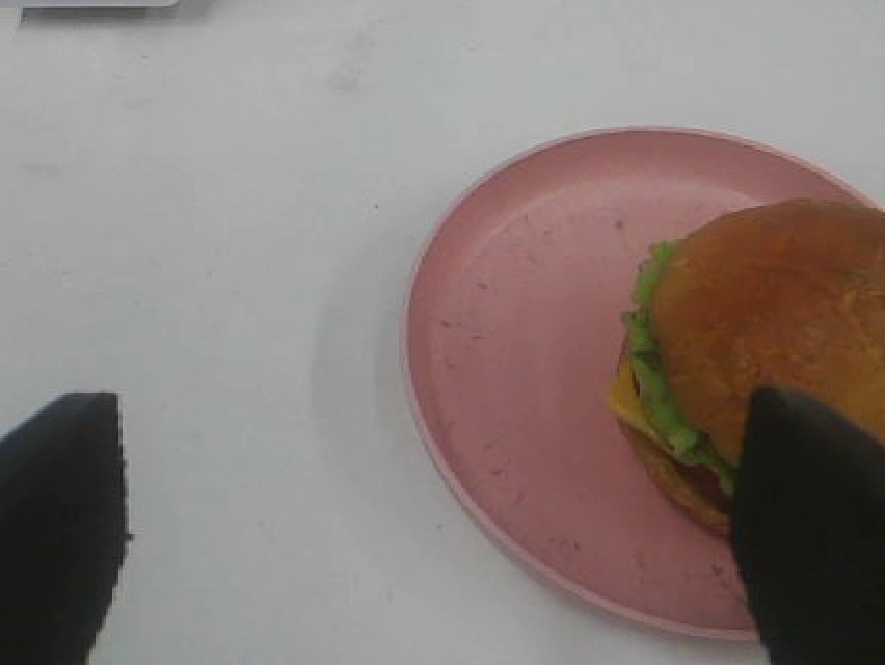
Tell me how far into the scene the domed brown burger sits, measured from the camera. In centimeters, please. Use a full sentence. Along the camera's viewing axis, the domed brown burger is 29.9 centimeters out.
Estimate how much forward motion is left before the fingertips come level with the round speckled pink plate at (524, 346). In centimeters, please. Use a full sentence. Ignoring sideways offset, the round speckled pink plate is ahead of the fingertips along the approach axis by 24.9 centimeters.
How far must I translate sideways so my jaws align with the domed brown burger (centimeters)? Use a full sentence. The left-right offset of the domed brown burger with respect to the end effector is 11.4 centimeters right.
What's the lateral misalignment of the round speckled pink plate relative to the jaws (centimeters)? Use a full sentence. Centering the tool tip on the round speckled pink plate calls for a sideways translation of 4.2 centimeters right.
